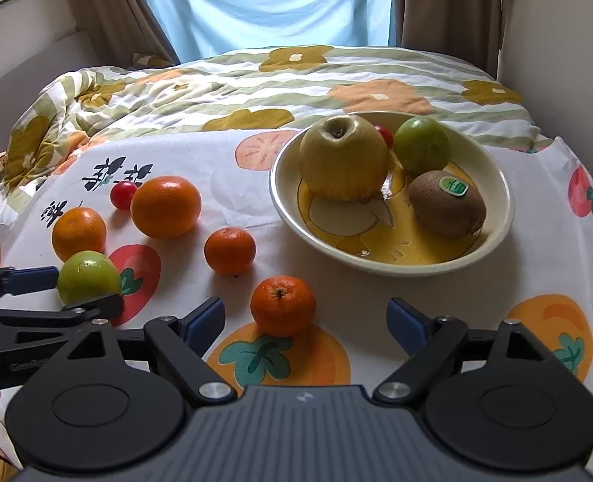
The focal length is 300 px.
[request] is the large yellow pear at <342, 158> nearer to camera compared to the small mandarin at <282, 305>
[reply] No
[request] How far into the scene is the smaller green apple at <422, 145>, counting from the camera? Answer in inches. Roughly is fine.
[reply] 9 in
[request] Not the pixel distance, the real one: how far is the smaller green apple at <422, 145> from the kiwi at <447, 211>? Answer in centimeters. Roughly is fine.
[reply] 7 cm
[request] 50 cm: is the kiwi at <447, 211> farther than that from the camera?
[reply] No
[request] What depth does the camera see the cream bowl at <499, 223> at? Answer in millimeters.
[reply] 185 mm
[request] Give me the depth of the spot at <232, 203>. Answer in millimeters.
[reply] 269 mm
